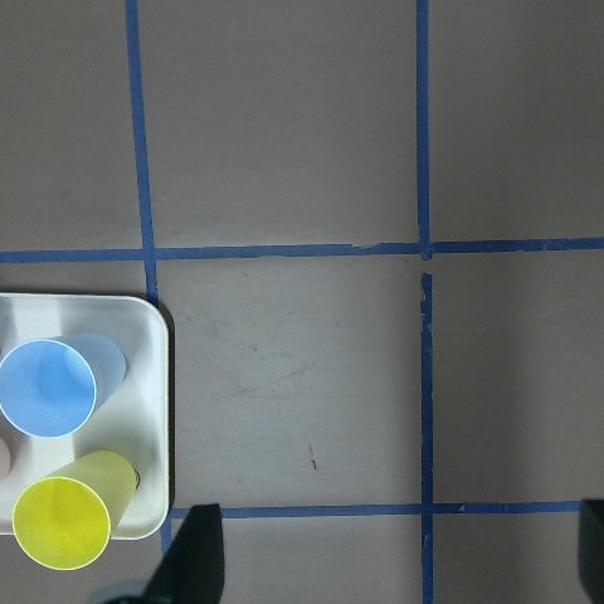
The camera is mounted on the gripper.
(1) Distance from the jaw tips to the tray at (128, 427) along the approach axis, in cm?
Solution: 35.7
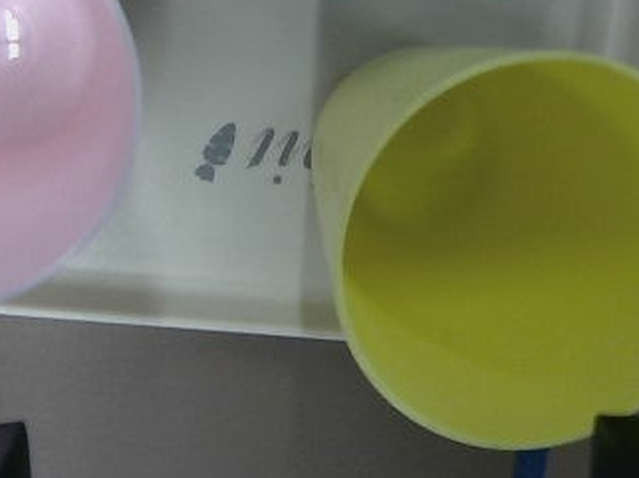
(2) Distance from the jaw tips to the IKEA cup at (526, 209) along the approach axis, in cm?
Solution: 7.4
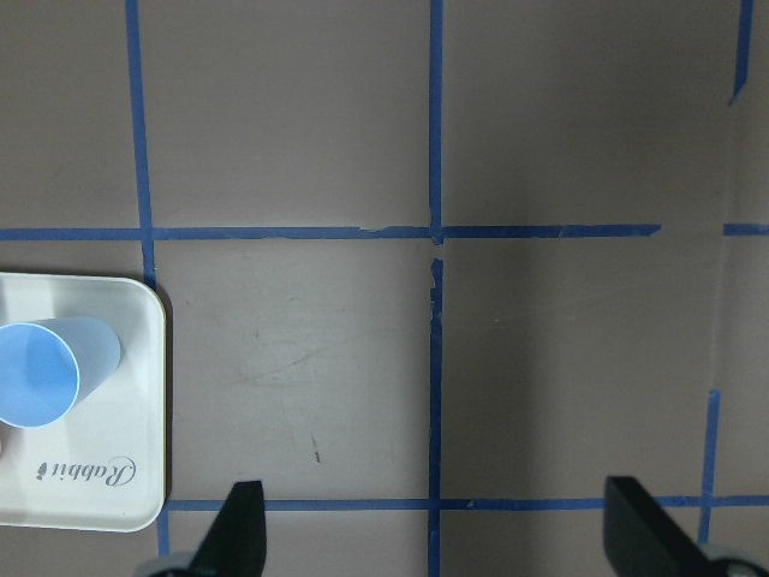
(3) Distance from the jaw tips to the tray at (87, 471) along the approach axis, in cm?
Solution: 31.1
